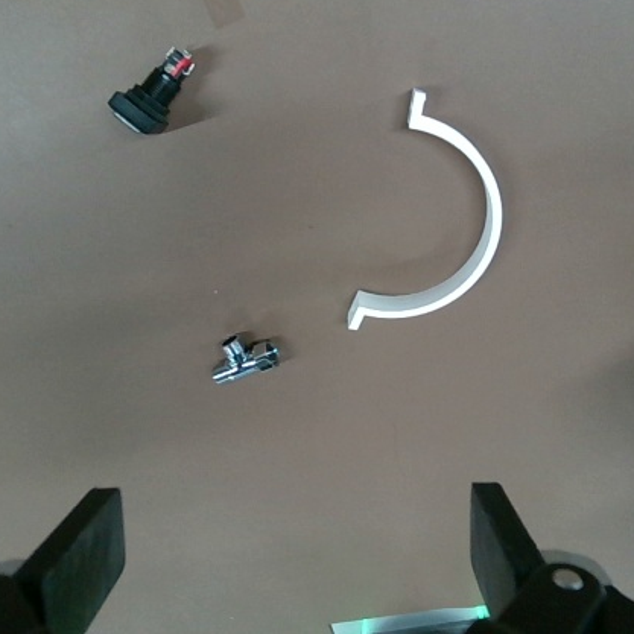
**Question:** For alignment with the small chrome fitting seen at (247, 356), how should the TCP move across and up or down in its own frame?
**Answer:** You'd move 0.07 metres to the left and 0.04 metres down.

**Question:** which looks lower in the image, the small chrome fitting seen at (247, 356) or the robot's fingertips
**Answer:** In the image, the robot's fingertips appear lower than the small chrome fitting seen at (247, 356).

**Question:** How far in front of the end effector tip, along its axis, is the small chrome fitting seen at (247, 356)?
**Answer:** Approximately 0.34 metres.

